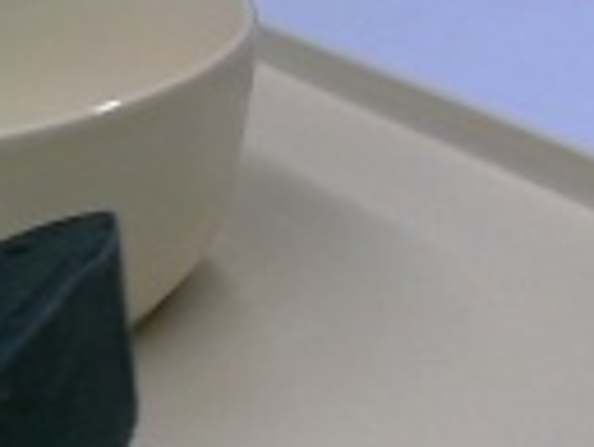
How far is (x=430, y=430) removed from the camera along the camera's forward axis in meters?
0.194

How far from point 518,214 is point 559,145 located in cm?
2.4

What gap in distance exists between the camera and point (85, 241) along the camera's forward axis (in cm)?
9.1

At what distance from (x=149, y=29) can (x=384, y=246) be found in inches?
3.26

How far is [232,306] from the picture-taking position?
23.9cm

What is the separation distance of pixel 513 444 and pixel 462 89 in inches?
7.24

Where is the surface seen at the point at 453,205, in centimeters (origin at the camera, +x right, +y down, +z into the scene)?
(4.3, -0.5, 27.1)

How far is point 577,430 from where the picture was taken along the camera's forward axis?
0.619 ft

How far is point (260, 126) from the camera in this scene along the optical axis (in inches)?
12.86

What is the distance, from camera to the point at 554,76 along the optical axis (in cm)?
35.3

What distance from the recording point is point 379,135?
311 mm

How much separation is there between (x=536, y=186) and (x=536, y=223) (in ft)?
0.066

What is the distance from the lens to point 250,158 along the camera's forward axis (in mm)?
307

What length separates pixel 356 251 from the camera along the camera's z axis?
0.256 metres

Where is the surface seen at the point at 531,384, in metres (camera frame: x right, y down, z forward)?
(0.049, 0.033, 0.202)

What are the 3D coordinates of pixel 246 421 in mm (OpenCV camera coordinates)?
(-9, 39, 203)
